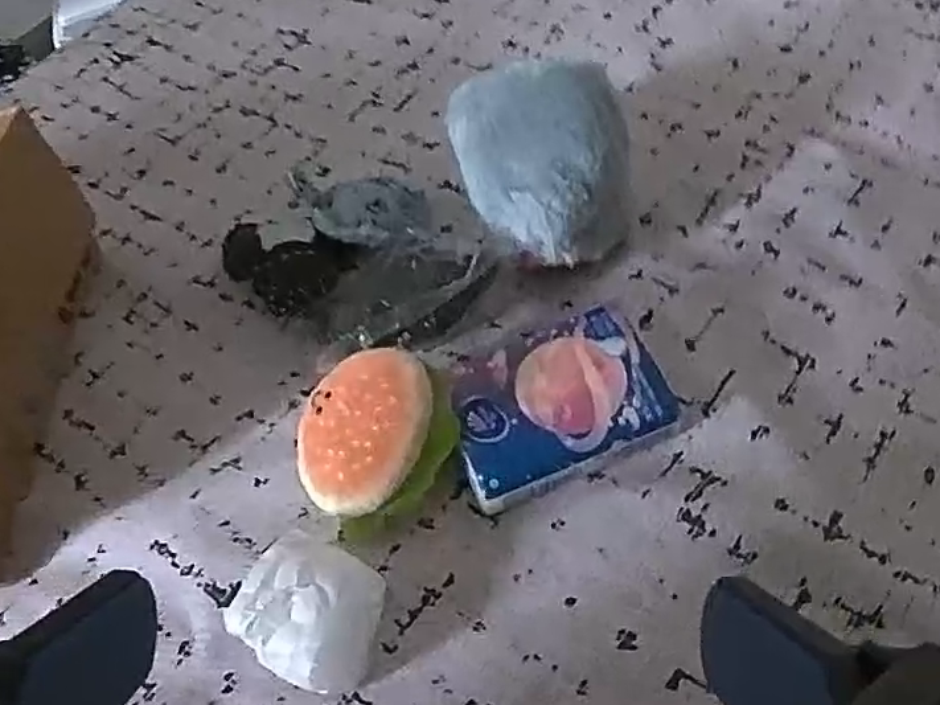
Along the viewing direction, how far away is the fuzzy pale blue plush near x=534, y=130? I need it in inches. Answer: 14.6 in.
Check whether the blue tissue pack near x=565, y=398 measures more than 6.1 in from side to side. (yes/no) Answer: No.
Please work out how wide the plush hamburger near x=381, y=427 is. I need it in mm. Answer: 50 mm.
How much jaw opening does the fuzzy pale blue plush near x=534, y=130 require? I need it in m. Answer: 0.067 m.
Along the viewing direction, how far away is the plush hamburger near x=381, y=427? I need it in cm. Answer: 31.6 cm.
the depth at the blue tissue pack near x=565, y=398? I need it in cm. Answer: 32.7 cm.
